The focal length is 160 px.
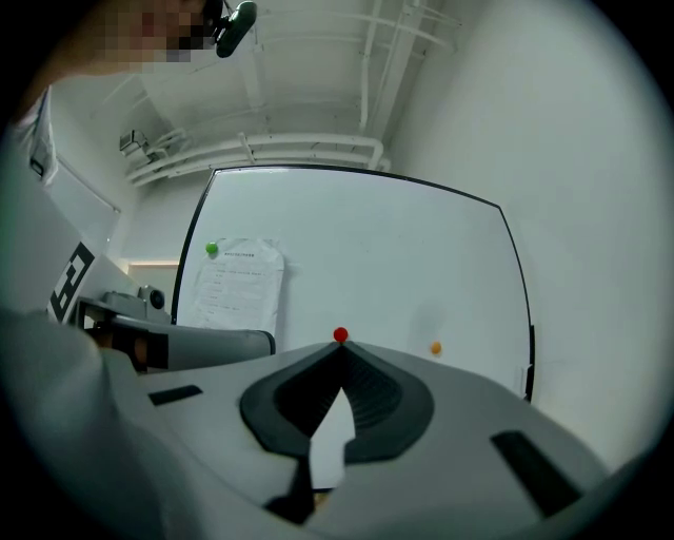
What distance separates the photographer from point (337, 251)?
363 mm

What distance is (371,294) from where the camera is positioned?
0.343 m

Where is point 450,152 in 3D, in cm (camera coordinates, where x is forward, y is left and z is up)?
(89.5, -82.8, 85.6)

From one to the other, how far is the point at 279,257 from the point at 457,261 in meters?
0.485

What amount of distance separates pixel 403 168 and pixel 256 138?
5.321ft

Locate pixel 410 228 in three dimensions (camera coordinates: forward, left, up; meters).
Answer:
(0.416, -0.197, 0.107)

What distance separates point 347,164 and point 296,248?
1.707 m

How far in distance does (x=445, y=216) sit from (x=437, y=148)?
1.099 metres

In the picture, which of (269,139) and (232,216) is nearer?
(232,216)

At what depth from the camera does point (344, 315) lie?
0.322m

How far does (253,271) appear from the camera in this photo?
1.024 ft

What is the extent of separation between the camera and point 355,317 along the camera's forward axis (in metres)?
0.324

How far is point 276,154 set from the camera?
4.645ft

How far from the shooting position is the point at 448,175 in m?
0.967

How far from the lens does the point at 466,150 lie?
29.46 inches

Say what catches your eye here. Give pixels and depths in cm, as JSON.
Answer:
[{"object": "red magnet", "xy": [339, 334], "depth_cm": 30.1}]

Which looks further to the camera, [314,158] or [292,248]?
[314,158]

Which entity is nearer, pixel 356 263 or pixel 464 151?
pixel 356 263
